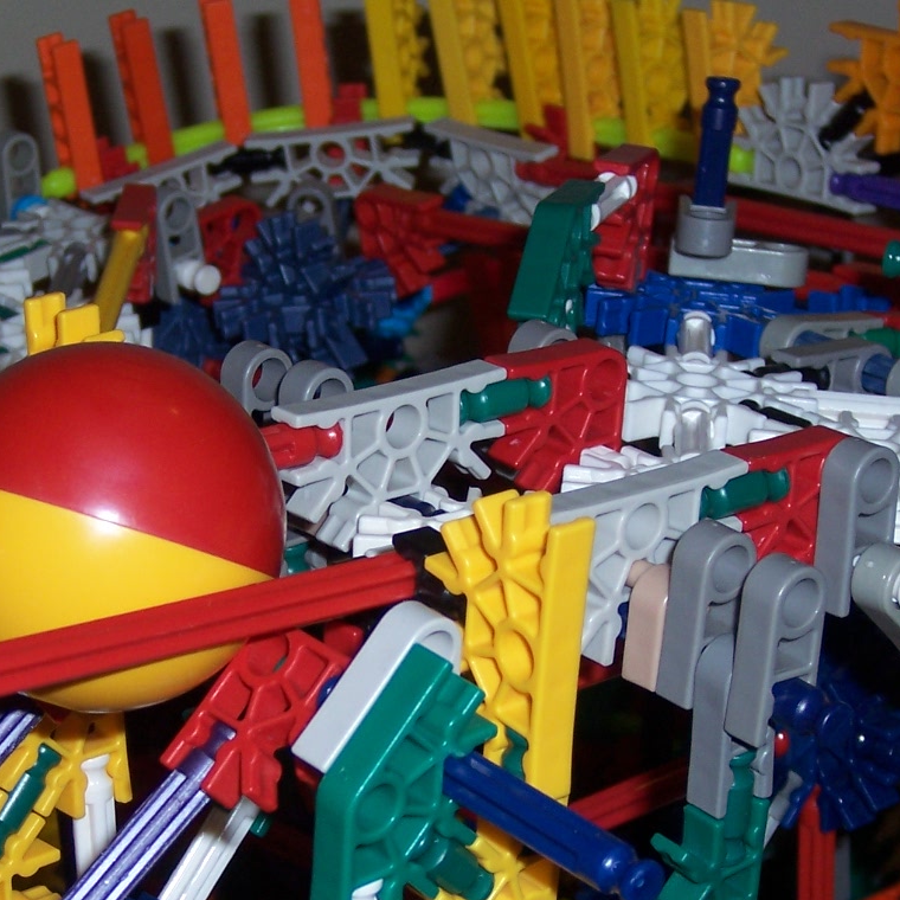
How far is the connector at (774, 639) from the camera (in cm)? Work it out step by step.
Edge pixels: (788, 556), (763, 748)
Real size ≈ 2.6 cm
Apparent size = sqrt((788 - 763)^2 + (748 - 556)^2) = 194 px
Focal length ≈ 3870 px
Depth = focal length * real size / apparent size = 3870 * 2.6 / 194 = 51.9 cm
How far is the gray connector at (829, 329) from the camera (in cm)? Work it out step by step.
Edge pixels: (758, 344), (884, 315)
Real size ≈ 2.2 cm
Apparent size = sqrt((884 - 758)^2 + (344 - 315)^2) = 129 px
Depth = focal length * real size / apparent size = 3870 * 2.2 / 129 = 66.0 cm
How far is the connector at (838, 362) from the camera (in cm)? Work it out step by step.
Edge pixels: (766, 358), (890, 366)
Real size ≈ 2.5 cm
Apparent size = sqrt((890 - 766)^2 + (366 - 358)^2) = 124 px
Depth = focal length * real size / apparent size = 3870 * 2.5 / 124 = 78.0 cm
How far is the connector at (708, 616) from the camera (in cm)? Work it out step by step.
Edge pixels: (722, 523), (673, 704)
Real size ≈ 2.5 cm
Apparent size = sqrt((722 - 673)^2 + (704 - 523)^2) = 188 px
Depth = focal length * real size / apparent size = 3870 * 2.5 / 188 = 51.5 cm
